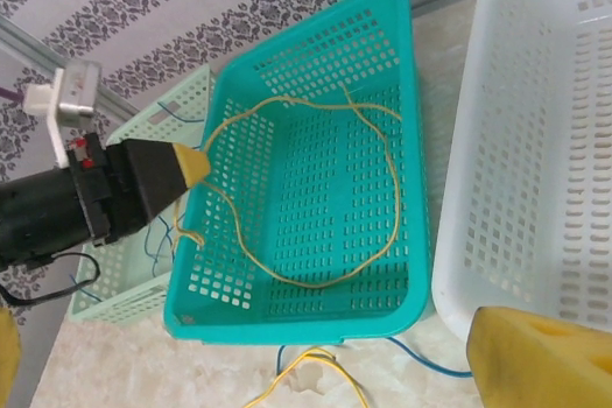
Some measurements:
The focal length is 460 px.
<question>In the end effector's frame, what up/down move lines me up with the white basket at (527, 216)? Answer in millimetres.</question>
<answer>117 mm down</answer>
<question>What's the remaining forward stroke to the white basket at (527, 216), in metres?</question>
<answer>Approx. 0.218 m</answer>
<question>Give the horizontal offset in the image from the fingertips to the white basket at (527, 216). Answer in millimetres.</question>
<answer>215 mm to the right</answer>
